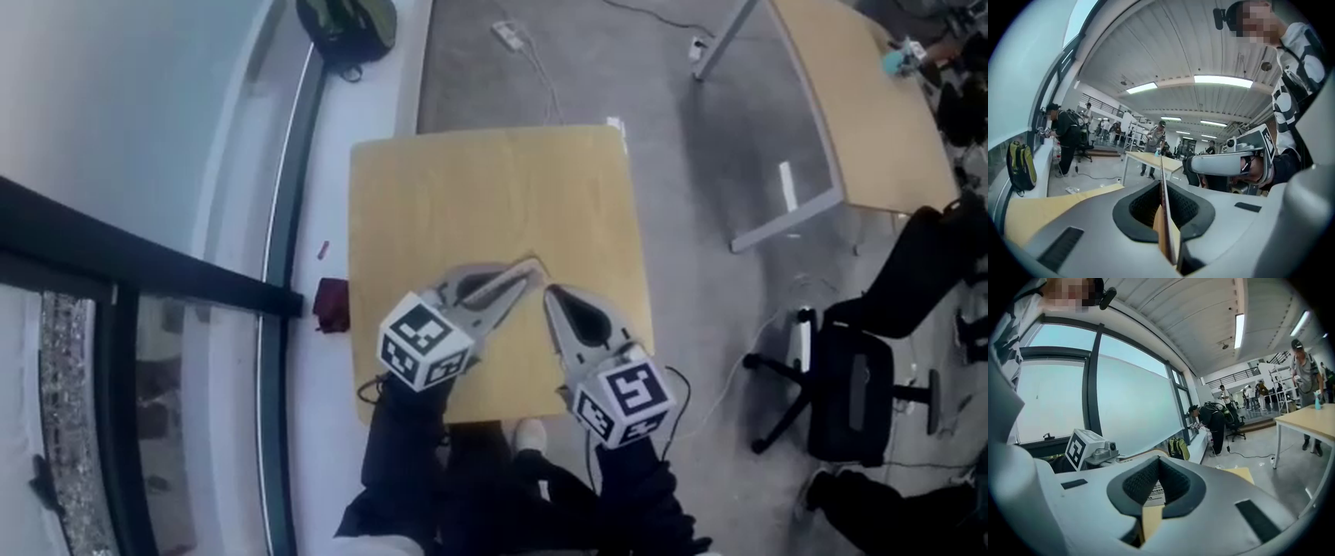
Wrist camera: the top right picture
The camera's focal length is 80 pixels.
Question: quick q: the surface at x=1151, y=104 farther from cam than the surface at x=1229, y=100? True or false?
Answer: True.

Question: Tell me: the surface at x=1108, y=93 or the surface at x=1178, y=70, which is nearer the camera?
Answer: The surface at x=1178, y=70.

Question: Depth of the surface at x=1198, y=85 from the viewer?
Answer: Approximately 1.90 meters.

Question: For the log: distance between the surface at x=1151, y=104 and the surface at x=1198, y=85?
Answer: Approximately 2.44 meters.

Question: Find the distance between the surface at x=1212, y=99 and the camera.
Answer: Approximately 2.28 meters.

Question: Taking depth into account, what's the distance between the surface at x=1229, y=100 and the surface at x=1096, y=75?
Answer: Approximately 4.55 meters.

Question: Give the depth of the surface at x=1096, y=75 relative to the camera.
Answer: Approximately 2.01 meters.

